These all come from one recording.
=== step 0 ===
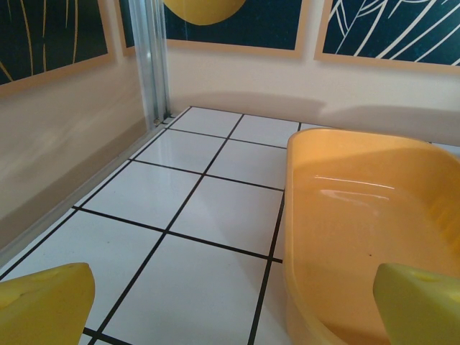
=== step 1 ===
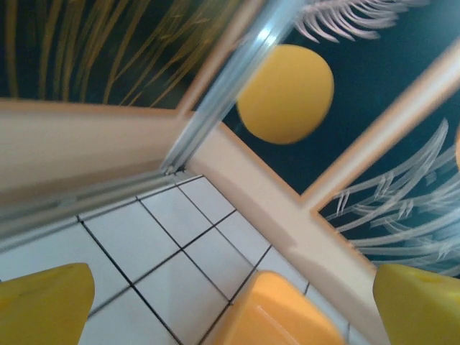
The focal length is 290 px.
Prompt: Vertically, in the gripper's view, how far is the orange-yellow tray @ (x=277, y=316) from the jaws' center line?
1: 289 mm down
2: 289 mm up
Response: 1

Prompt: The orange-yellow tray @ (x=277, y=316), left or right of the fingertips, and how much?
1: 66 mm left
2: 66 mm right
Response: 2

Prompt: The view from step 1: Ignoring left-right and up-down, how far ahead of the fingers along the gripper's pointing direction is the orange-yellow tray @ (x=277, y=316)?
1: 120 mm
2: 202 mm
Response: 2

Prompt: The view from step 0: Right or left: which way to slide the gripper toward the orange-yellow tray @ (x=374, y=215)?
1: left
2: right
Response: 2

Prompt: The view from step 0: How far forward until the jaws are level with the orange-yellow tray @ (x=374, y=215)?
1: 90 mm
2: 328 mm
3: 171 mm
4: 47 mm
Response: 3

